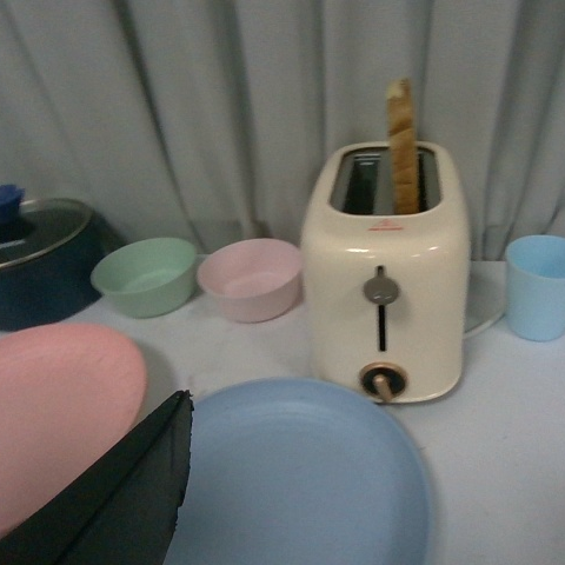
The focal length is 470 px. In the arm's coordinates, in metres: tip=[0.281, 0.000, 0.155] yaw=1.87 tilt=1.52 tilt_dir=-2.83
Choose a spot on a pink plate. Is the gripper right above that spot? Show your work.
Pink plate: at (45, 397)
Where the gripper would land: below the picture
Offset right in the picture ≈ -0.297 m
Offset up in the picture ≈ 0.239 m
Picture right, in the arm's axes = (cos(yaw), sin(yaw)) = (cos(1.87), sin(1.87)) = (-0.295, 0.956)
Picture up, in the arm's axes = (-sin(yaw), cos(yaw)) = (-0.956, -0.295)
Move = offset right * picture right + offset up * picture up = -0.297 * (-0.295, 0.956) + 0.239 * (-0.956, -0.295) = (-0.141, -0.354) m
Target = tip + move = (0.281, 0.000) + (-0.141, -0.354) = (0.140, -0.354) m
Distance to move = sqrt((-0.141)^2 + (-0.354)^2) = 0.381 m
Lined up (within 0.02 m)? 0.381 >= 0.02, so no
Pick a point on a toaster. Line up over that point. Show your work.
Toaster: at (385, 273)
Where the gripper would land: below the picture
Offset right in the picture ≈ 0.023 m
Offset up in the picture ≈ 0.203 m
Picture right, in the arm's axes = (cos(yaw), sin(yaw)) = (cos(1.87), sin(1.87)) = (-0.295, 0.956)
Picture up, in the arm's axes = (-sin(yaw), cos(yaw)) = (-0.956, -0.295)
Move = offset right * picture right + offset up * picture up = 0.023 * (-0.295, 0.956) + 0.203 * (-0.956, -0.295) = (-0.201, -0.038) m
Target = tip + move = (0.281, 0.000) + (-0.201, -0.038) = (0.080, -0.038) m
Distance to move = sqrt((-0.201)^2 + (-0.038)^2) = 0.205 m
Already lined up (within 0.02 m)? 0.205 >= 0.02, so no
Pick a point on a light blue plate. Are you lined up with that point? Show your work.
Light blue plate: at (306, 476)
Where the gripper would land: below the picture
Offset right in the picture ≈ -0.043 m
Offset up in the picture ≈ 0.148 m
Picture right, in the arm's axes = (cos(yaw), sin(yaw)) = (cos(1.87), sin(1.87)) = (-0.295, 0.956)
Picture up, in the arm's axes = (-sin(yaw), cos(yaw)) = (-0.956, -0.295)
Move = offset right * picture right + offset up * picture up = -0.043 * (-0.295, 0.956) + 0.148 * (-0.956, -0.295) = (-0.129, -0.085) m
Target = tip + move = (0.281, 0.000) + (-0.129, -0.085) = (0.152, -0.085) m
Distance to move = sqrt((-0.129)^2 + (-0.085)^2) = 0.154 m
Lined up (within 0.02 m)? 0.154 >= 0.02, so no
